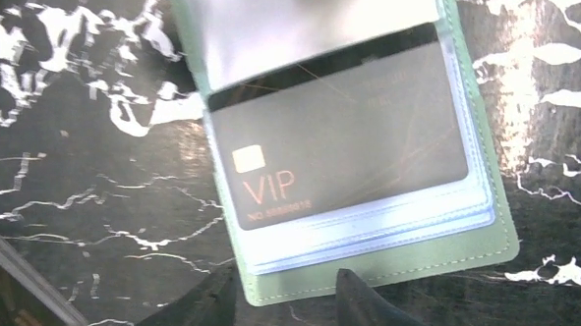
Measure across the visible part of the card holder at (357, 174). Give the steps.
Real span ≈ 10.6 cm
Edges: (214, 156), (478, 92)
Span in the image = sqrt((478 - 214)^2 + (156 - 92)^2) = 272 px
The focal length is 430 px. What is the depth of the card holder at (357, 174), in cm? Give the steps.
Distance = focal length * real span / span in the image = 430 * 10.6 / 272 = 16.8 cm
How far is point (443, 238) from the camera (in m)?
0.166
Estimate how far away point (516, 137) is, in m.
0.153
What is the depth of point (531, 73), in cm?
14.8
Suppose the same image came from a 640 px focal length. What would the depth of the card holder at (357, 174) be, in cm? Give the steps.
Distance = focal length * real span / span in the image = 640 * 10.6 / 272 = 24.9 cm
